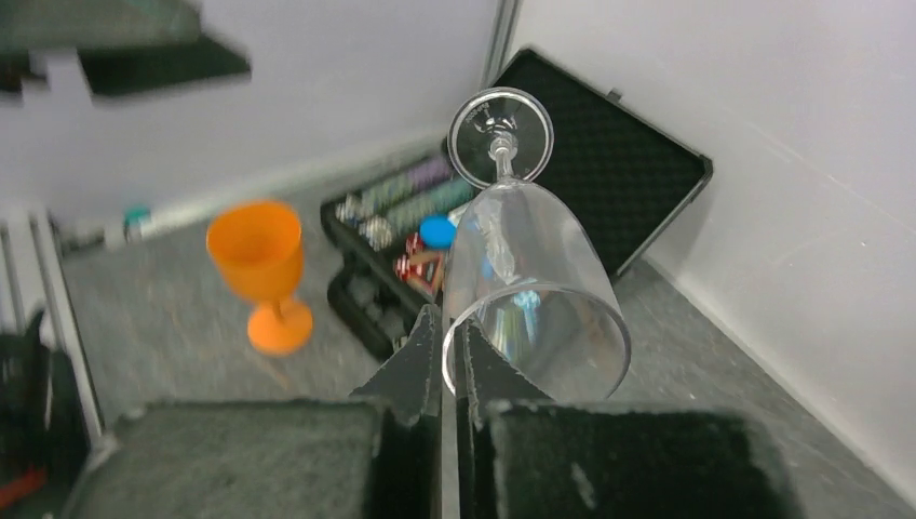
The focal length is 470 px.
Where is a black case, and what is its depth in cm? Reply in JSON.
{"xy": [621, 173], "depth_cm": 63.0}
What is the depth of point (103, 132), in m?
0.572
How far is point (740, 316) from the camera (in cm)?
65.3
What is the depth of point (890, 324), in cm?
51.5
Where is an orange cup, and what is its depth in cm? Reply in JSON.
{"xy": [256, 231], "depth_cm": 46.5}
